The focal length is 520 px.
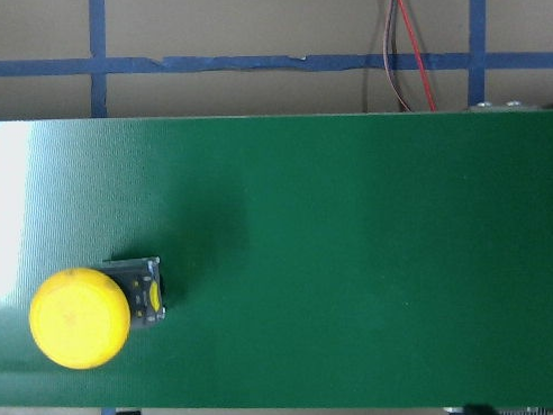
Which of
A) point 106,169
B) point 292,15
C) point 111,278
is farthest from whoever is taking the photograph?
point 292,15

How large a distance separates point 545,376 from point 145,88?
279mm

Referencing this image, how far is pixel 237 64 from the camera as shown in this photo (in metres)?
0.329

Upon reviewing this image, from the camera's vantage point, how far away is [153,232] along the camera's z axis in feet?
0.872

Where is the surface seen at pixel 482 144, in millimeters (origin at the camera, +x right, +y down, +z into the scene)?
(101, -31, 261)

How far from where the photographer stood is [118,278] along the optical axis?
0.804 ft

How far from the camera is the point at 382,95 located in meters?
0.330

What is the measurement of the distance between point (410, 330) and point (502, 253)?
0.195ft

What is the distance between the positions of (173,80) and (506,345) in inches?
9.60

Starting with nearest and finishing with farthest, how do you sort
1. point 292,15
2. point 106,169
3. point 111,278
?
point 111,278 → point 106,169 → point 292,15

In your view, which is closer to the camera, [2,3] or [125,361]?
[125,361]

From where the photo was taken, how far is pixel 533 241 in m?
0.263

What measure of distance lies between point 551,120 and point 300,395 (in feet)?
0.604

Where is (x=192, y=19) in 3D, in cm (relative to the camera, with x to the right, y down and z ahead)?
(-5.2, -11.7, 32.9)

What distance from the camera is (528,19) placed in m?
0.327

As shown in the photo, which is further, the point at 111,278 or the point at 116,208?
the point at 116,208

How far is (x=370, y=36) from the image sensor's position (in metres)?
0.328

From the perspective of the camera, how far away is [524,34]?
328mm

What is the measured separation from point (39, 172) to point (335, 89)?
7.06 inches

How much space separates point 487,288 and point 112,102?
0.245 metres

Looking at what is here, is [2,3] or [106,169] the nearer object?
[106,169]

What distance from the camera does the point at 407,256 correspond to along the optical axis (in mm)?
264

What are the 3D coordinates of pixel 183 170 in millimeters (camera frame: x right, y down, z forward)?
(-47, -19, 264)
